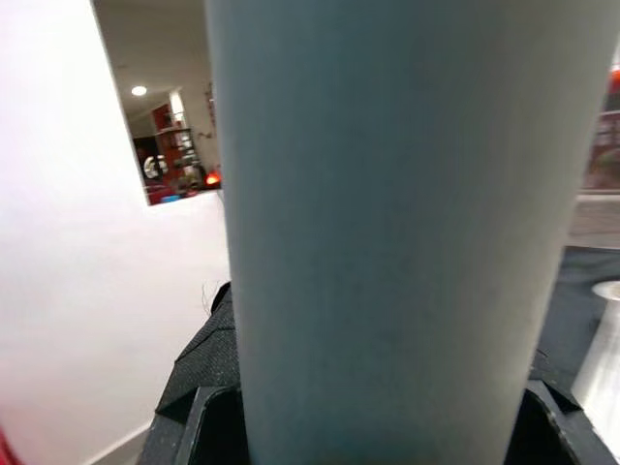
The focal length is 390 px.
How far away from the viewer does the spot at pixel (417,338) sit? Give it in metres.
The depth is 0.048 m.
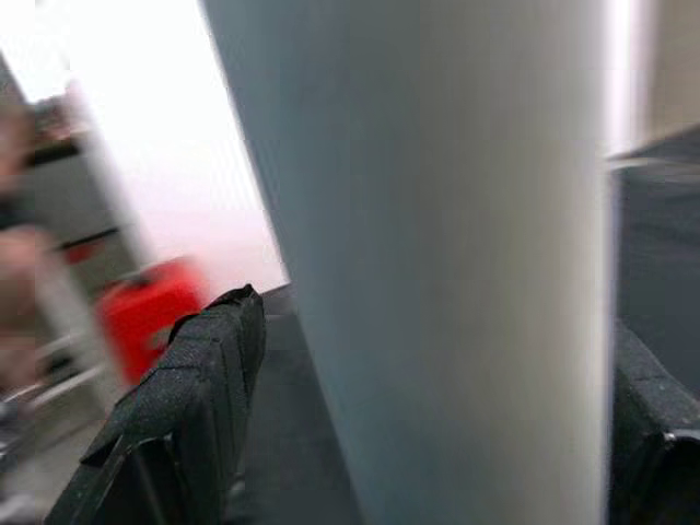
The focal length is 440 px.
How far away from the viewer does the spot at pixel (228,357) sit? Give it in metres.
The depth is 0.077 m.
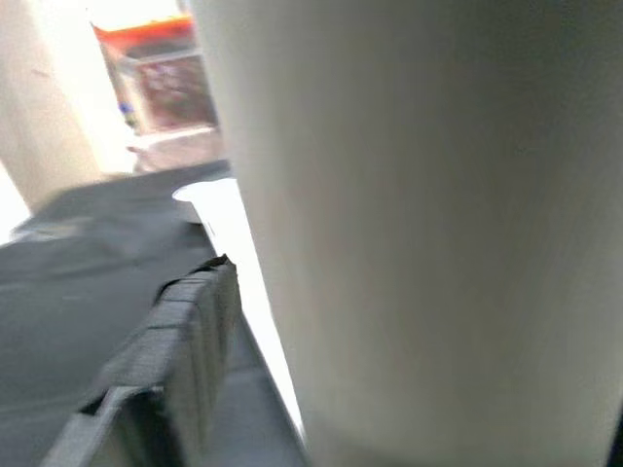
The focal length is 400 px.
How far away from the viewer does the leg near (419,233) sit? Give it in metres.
The depth is 0.051 m.
